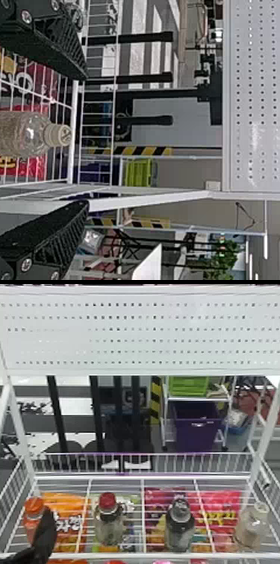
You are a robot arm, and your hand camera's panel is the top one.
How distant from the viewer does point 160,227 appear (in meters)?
2.105

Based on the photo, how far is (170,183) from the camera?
220.3cm

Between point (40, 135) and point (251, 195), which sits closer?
point (40, 135)

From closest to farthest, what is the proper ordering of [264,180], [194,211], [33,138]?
[33,138], [264,180], [194,211]

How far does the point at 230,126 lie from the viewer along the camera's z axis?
19.79 inches

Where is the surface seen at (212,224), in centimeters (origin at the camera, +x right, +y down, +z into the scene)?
(60.6, 70.6, 203.4)

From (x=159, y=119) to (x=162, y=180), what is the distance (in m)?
0.678

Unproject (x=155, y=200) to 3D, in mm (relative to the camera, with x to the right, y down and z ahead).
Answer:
(27, 97, 413)

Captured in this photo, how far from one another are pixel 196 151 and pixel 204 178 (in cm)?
25.4

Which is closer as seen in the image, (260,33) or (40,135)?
(40,135)

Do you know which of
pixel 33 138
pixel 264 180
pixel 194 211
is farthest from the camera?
pixel 194 211

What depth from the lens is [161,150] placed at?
2.230 m

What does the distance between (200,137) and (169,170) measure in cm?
39.9

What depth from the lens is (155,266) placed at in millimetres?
1682

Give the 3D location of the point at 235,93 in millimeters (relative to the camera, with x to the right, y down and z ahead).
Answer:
(199, -97, 506)

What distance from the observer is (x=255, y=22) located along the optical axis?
0.508 meters

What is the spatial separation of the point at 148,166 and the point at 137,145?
0.462 m

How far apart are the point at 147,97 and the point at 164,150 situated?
0.774 metres

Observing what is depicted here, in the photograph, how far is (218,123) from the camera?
1.542m

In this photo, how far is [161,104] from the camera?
2.343m

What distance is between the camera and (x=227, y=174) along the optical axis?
0.495m

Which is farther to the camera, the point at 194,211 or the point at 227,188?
the point at 194,211

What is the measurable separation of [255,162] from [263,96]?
139mm
